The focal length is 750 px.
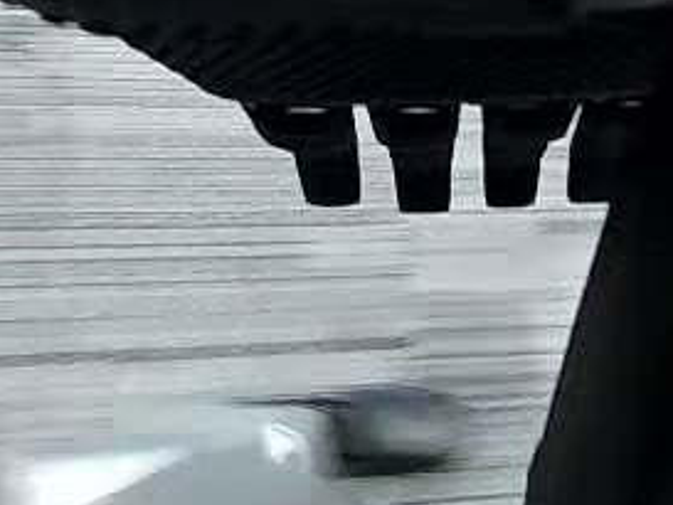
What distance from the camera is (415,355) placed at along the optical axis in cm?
61.4

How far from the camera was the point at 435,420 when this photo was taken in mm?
598

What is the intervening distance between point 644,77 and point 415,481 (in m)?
0.563

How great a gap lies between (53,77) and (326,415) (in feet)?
1.201

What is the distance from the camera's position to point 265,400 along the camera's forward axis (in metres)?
0.613

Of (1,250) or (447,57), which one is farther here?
(1,250)

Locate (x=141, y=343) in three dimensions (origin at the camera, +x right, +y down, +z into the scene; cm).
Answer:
(-15.1, 7.5, 63.1)

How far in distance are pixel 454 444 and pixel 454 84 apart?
1.814 ft

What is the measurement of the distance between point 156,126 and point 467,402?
0.351 metres

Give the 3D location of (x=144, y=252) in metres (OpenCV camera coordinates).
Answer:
(-0.152, 0.002, 0.649)

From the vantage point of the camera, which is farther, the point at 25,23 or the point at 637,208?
the point at 25,23

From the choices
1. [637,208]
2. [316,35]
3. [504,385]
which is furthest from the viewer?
[504,385]

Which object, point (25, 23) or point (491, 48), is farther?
point (25, 23)

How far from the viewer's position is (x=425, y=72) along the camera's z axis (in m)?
0.074

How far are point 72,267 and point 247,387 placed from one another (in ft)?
0.564

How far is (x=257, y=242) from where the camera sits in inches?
25.42

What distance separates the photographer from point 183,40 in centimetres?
7.4

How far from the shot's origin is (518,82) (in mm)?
73

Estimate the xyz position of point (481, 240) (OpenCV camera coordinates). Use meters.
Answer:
(0.128, -0.011, 0.637)

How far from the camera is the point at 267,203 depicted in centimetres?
65.4

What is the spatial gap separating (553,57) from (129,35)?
0.038 m

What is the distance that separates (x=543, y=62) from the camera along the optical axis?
67 mm

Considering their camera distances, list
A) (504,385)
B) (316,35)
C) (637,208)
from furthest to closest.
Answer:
(504,385), (316,35), (637,208)
